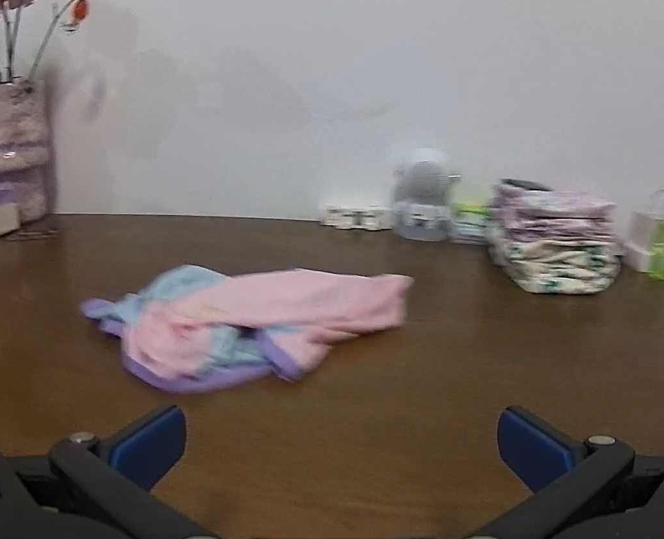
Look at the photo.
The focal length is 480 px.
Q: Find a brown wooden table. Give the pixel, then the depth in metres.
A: (409, 378), 0.344m
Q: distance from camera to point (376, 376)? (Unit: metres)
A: 0.346m.
